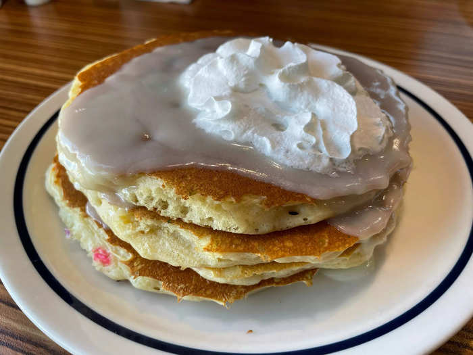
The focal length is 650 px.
how long is the white whipped cream dollop
Probably 8.4 cm.

I need the width of the stack of pancakes.
Maybe 12.2 cm.

